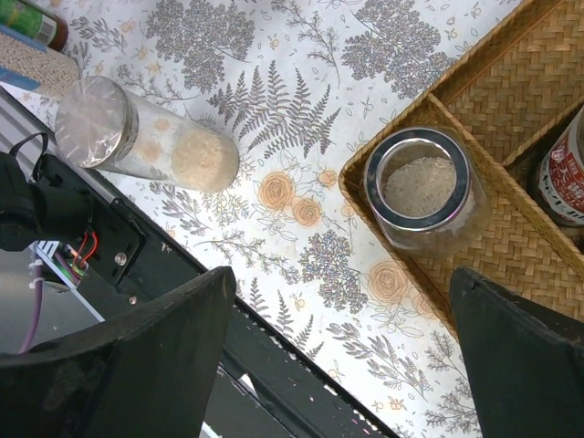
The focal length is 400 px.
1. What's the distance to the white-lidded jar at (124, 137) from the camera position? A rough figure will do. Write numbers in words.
Twenty-eight centimetres
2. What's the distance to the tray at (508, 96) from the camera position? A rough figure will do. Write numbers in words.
Thirty-four centimetres
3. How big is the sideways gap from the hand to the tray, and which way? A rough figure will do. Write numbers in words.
Fifteen centimetres to the right
